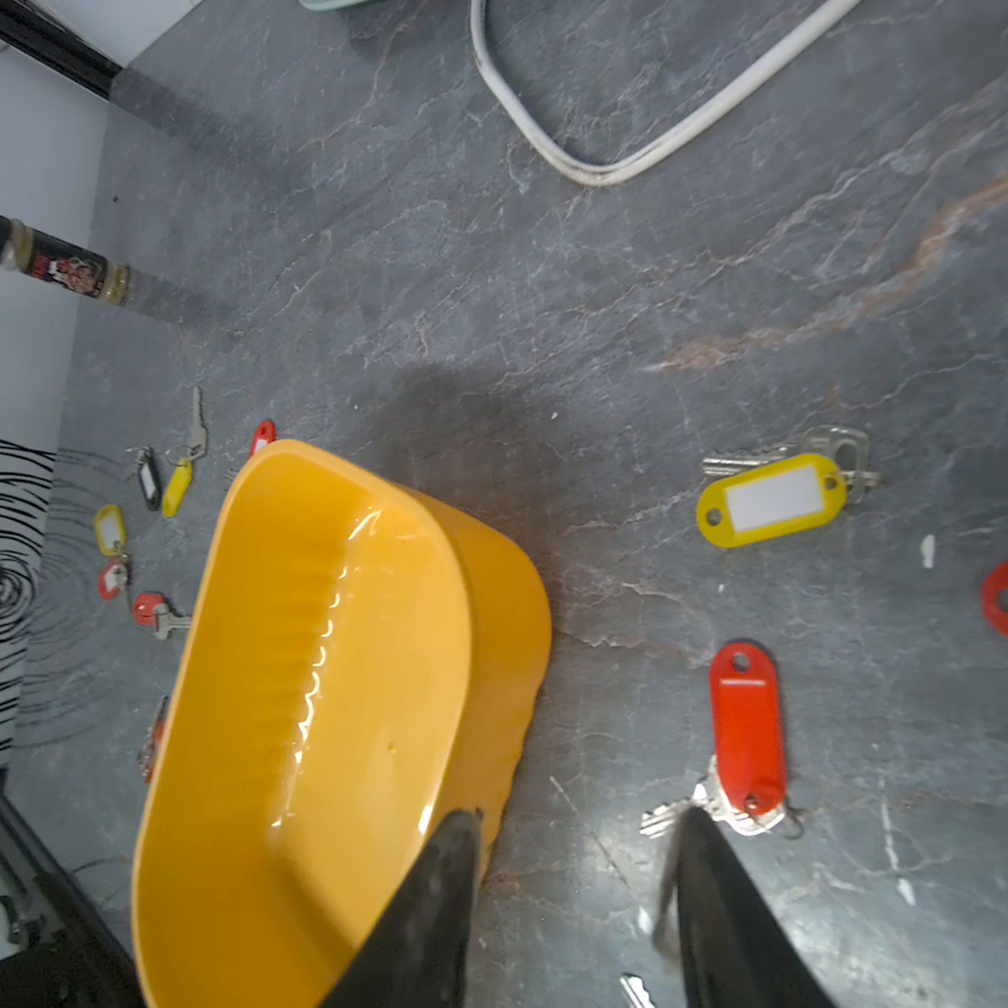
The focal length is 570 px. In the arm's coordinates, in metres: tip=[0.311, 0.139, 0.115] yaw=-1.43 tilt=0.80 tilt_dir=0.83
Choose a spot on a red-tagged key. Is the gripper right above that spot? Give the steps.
Red-tagged key: at (745, 698)
Where the gripper would land: (757, 705)
Error right in the picture ≈ -0.004 m
Error up in the picture ≈ 0.002 m
Picture right, in the arm's axes = (cos(yaw), sin(yaw)) = (cos(-1.43), sin(-1.43)) = (0.140, -0.990)
Picture up, in the arm's axes = (-sin(yaw), cos(yaw)) = (0.990, 0.140)
Move = error right × picture right + error up × picture up = -0.004 × (0.140, -0.990) + 0.002 × (0.990, 0.140) = (0.001, 0.004) m
New position = tip + move = (0.311, 0.139) + (0.001, 0.004) = (0.312, 0.143) m
Length of the move = √(0.001² + 0.004²) = 0.004 m
Lined up (within 0.02 m)? 0.004 < 0.02, so yes
